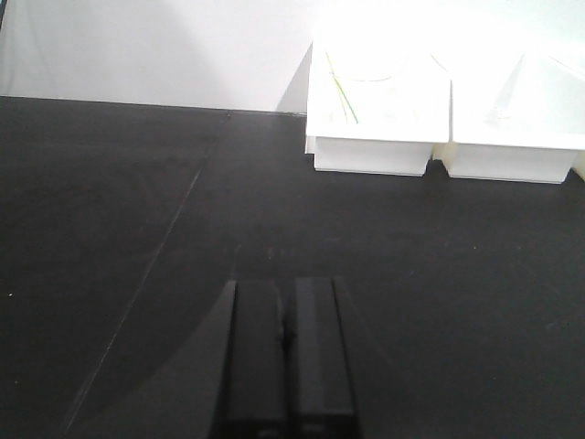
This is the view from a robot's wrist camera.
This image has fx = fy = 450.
I'd like the distance from the camera to the spot at pixel 182,71. Answer in centimetres.
=> 70.2 centimeters
Give me the direct distance from the spot at pixel 207,194 to the spot at pixel 29,301. Answer in centimetres.
=> 19.5 centimeters
How far away does the spot at pixel 415,326 sit from the point where this was shot? Answer in centimetres.
=> 32.6 centimeters
